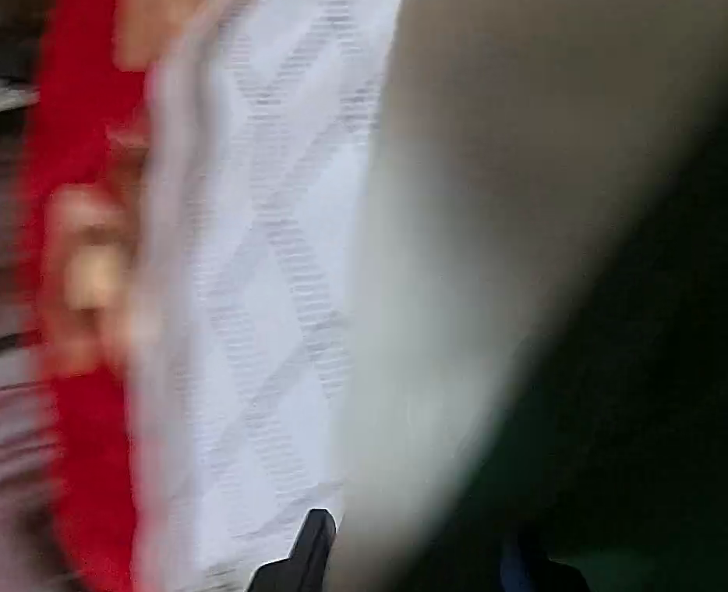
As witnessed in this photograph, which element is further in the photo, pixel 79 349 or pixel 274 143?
pixel 79 349

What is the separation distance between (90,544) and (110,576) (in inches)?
1.95

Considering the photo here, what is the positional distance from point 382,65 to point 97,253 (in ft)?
0.938

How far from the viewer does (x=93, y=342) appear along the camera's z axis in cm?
38.2

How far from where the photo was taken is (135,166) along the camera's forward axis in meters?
0.314

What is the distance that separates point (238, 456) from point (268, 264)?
122 mm

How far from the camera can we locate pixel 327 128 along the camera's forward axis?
21.7cm

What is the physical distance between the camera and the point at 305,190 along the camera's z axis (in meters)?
0.228

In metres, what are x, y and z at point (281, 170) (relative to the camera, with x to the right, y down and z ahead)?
(-0.042, -0.065, 0.235)

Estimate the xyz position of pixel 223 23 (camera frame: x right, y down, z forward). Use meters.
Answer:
(-0.090, -0.174, 0.254)

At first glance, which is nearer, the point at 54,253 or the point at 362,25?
the point at 362,25

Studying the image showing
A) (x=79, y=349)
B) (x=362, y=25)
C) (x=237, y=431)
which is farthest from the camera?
(x=79, y=349)

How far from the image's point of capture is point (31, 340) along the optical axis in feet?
1.551

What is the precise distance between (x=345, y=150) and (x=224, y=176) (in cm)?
8.5

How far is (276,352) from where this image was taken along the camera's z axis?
24.9cm

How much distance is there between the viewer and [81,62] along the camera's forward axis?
1.189ft

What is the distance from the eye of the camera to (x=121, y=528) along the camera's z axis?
0.410 m
